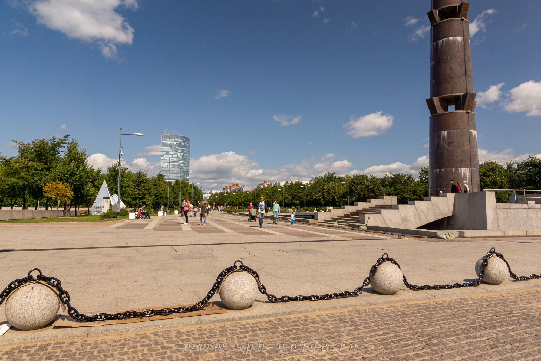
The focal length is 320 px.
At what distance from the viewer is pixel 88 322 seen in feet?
12.7

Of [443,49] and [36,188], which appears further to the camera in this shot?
[36,188]

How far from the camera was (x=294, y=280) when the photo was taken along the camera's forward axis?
629 centimetres

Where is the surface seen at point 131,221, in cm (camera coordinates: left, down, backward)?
(1163, 343, -2667)

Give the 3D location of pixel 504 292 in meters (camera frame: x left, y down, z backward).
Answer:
(-4.33, 2.06, -5.92)

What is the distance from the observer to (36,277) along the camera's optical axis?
12.7 feet

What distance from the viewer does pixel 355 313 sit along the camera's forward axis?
4590mm

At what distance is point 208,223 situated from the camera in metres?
25.2

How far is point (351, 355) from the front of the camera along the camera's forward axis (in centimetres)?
323

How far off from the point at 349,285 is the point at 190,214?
45.8m

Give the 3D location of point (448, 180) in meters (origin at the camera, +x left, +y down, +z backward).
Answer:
(-11.59, 0.00, -20.78)

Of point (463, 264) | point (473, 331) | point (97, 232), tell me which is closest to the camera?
point (473, 331)

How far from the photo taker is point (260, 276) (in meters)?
6.57

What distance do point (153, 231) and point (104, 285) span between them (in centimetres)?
1174

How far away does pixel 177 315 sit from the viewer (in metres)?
4.17

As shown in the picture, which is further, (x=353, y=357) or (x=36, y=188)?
(x=36, y=188)

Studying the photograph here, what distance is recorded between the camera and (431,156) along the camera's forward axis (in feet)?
70.5

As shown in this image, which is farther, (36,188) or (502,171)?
(502,171)

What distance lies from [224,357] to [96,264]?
5852mm

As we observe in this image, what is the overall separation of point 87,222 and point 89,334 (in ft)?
73.2

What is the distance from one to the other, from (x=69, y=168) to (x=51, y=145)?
10701 mm

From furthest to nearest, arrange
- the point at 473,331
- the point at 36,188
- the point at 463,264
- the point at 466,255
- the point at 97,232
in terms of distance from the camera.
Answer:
the point at 36,188
the point at 97,232
the point at 466,255
the point at 463,264
the point at 473,331

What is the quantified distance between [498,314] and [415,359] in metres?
2.36
